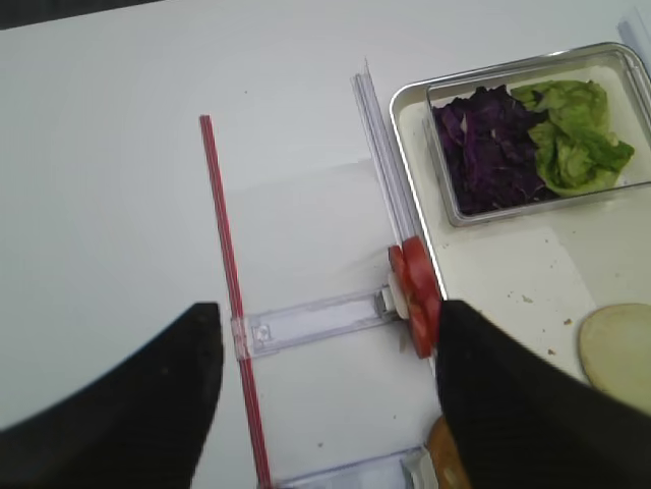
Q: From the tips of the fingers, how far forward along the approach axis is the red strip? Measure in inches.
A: 9.7
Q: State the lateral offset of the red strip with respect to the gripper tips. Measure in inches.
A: left: 2.5
